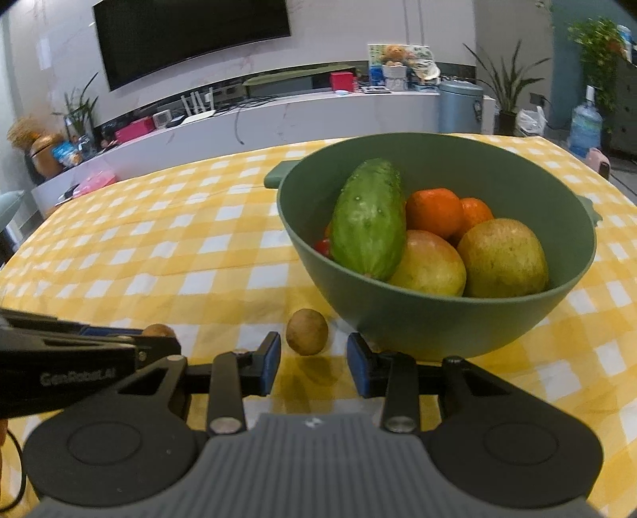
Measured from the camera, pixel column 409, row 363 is 0.090 m away.
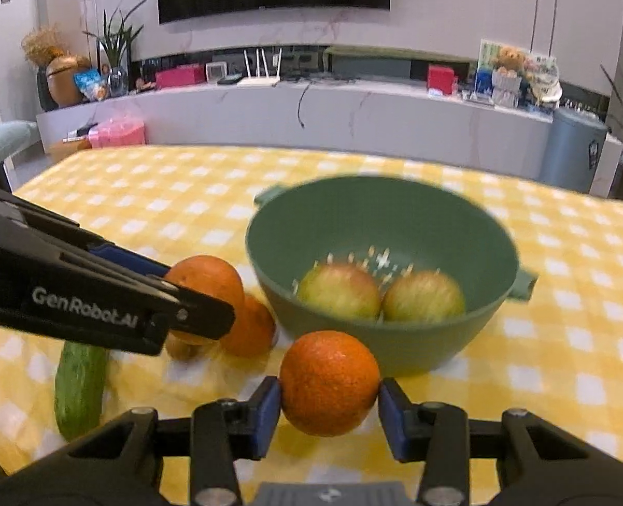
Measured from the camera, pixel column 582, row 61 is 1.426 m away.
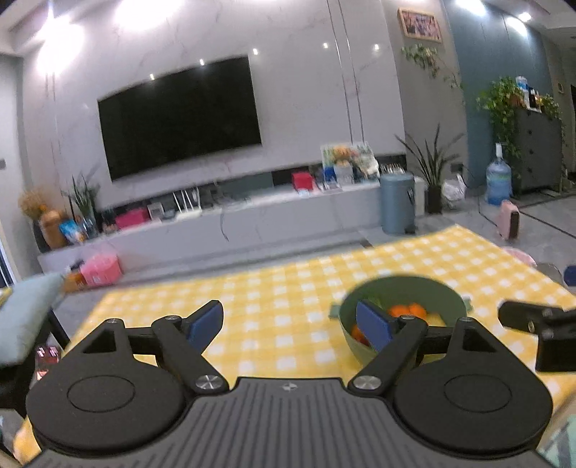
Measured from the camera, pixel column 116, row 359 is 0.061 m away.
